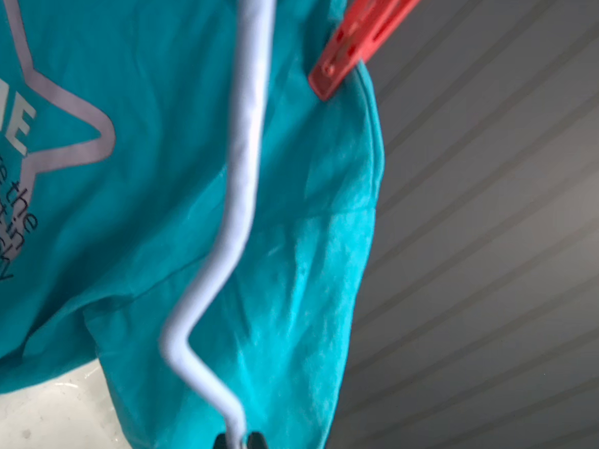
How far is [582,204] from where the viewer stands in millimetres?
484

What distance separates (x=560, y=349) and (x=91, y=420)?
0.60 m

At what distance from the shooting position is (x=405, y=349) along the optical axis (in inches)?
22.14

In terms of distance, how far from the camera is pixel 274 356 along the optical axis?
6.55 inches

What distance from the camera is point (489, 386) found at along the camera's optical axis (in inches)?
21.48

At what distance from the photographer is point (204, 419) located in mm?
165

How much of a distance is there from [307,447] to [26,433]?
292mm

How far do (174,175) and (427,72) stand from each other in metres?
0.41

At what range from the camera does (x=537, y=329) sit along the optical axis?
20.43 inches

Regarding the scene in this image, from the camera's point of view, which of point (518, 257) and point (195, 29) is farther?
point (518, 257)

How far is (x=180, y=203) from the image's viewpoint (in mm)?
172

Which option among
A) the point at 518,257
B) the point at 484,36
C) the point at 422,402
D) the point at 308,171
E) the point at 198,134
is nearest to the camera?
the point at 308,171

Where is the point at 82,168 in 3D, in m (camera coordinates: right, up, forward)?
(-0.142, 0.035, 0.206)

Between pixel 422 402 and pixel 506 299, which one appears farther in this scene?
pixel 422 402

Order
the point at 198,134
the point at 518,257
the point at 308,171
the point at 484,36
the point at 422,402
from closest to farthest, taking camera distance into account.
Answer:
the point at 308,171
the point at 198,134
the point at 484,36
the point at 518,257
the point at 422,402

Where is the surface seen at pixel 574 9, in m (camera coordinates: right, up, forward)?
(0.290, 0.216, 0.455)

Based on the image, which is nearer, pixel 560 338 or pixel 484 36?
pixel 484 36

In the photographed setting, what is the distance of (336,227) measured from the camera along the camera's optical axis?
0.495 feet

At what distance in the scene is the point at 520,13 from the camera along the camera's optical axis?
18.28 inches

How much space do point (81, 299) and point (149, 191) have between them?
0.07 metres

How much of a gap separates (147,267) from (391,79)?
1.421 ft

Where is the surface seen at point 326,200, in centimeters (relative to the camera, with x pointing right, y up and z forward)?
(1.0, 0.9, 15.2)

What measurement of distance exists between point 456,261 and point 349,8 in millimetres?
447
